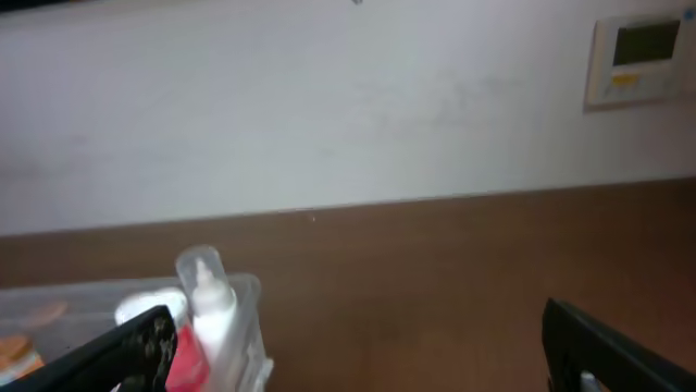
Prompt: The small control panel @ [642, 60] from the point at [127, 126], distance?
(a) 105.6 in
(b) 71.8 in
(c) 33.2 in
(d) 48.8 in
Response: (c)

Prompt: How much further from the lens than the small control panel @ [642, 60] is the point at [150, 138]?
(a) 4.3 in
(b) 6.8 in
Response: (a)

Prompt: 34 in — is the point at [293, 245] closer than that to the camera?
(a) No
(b) Yes
Response: (b)

Prompt: Does the point at [340, 299] appear closer to the camera than the point at [47, 65] in this picture?
(a) No
(b) Yes
Response: (b)

